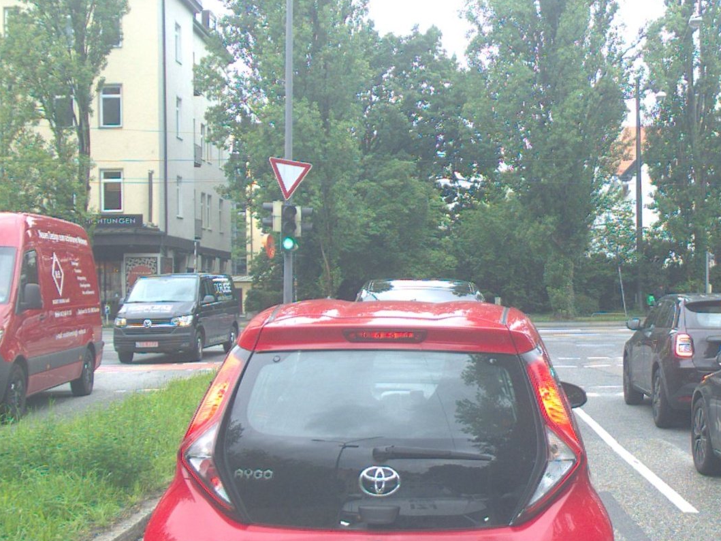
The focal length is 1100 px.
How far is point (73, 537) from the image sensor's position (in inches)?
233

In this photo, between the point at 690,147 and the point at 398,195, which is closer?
the point at 690,147

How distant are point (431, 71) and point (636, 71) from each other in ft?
74.9

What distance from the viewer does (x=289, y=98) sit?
50929 mm

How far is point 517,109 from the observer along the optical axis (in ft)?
163

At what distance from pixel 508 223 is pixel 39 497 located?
53227mm

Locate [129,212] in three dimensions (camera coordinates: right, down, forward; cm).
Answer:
(-1235, -298, 6055)

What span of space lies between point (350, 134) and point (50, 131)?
1838cm

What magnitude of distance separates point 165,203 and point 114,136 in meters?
4.25

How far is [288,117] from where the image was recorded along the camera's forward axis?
50538 millimetres

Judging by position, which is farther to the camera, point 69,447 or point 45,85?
point 45,85

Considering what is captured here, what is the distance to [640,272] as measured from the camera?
193 ft

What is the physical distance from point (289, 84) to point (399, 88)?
1959 centimetres

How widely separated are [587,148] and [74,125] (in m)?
28.1

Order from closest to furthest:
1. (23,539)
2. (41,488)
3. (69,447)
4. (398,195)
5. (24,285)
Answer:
1. (23,539)
2. (41,488)
3. (69,447)
4. (24,285)
5. (398,195)

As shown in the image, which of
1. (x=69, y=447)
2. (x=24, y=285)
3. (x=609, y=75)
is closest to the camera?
(x=69, y=447)

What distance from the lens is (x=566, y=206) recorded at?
170 ft

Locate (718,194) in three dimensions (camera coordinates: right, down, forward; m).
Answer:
(19.22, -3.91, 57.72)

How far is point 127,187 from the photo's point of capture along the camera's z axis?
6054cm

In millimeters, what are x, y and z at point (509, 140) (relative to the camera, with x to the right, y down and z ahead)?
(6732, -5596, 49351)

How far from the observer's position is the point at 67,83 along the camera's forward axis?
5209cm

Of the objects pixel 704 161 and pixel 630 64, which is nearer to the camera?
pixel 630 64

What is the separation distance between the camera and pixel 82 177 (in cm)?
5329
